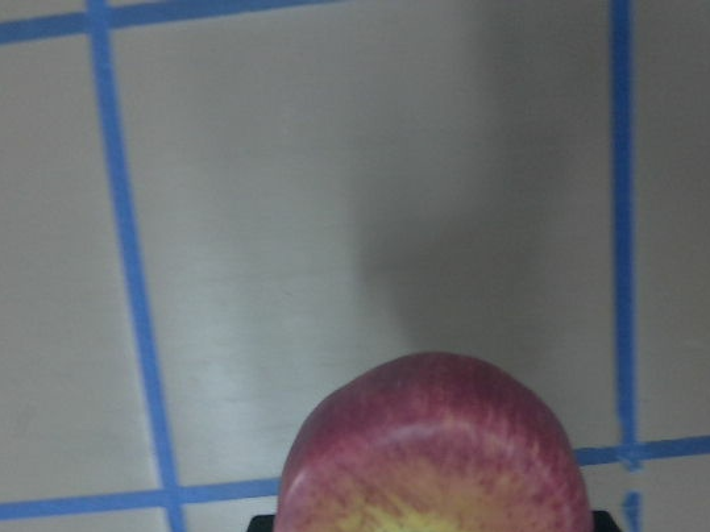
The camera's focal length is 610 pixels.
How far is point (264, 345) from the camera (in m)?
0.309
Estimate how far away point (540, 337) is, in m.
0.308
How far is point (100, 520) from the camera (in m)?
0.327
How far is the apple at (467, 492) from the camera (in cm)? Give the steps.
Real size ≈ 7.0 cm
Edge pixels: (279, 492), (585, 492)
Size in pixels = 585 − 279 = 306 px
Depth = focal length × real size / size in pixels = 610 × 7.0 / 306 = 14.0 cm
